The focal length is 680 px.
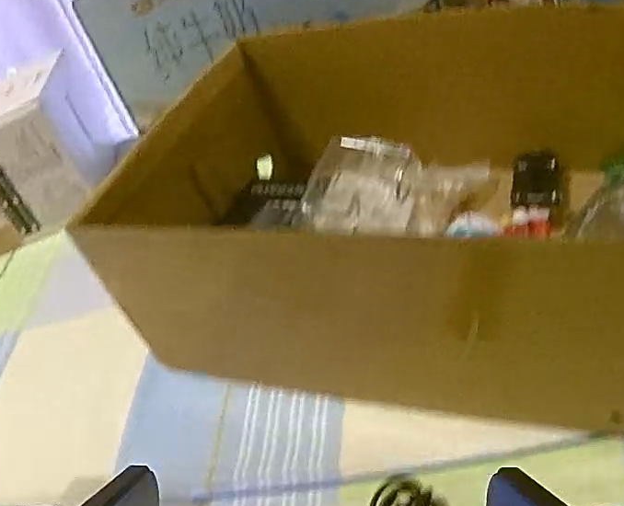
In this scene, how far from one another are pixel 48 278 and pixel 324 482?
1.189ft

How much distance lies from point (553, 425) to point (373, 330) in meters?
0.104

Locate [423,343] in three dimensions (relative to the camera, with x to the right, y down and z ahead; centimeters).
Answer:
(5.1, 4.1, 31.2)

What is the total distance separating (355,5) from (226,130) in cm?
15.2

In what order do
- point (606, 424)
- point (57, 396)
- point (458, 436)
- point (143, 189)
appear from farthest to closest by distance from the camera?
point (57, 396) → point (143, 189) → point (458, 436) → point (606, 424)

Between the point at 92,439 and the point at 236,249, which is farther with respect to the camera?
the point at 92,439

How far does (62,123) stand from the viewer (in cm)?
60.7

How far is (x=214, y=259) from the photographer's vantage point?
1.086 ft

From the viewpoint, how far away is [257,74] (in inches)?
20.22

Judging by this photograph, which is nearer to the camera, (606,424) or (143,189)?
(606,424)

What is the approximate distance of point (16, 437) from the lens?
45.2 cm

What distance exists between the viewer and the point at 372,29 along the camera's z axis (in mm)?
449

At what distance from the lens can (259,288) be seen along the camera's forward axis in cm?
33.4

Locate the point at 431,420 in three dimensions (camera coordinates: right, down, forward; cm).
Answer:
(6.4, 8.9, 35.5)

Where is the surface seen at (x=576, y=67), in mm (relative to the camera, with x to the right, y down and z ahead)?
(166, -120, 404)

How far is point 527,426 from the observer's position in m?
0.331

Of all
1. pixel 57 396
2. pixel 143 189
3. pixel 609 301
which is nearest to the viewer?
pixel 609 301

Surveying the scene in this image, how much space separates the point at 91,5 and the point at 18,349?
0.939ft

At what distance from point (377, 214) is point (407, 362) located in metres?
0.116

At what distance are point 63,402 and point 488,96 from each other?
0.365 metres

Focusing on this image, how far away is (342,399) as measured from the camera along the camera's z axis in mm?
385

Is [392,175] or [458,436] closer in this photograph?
[458,436]

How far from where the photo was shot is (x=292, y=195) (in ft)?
1.546
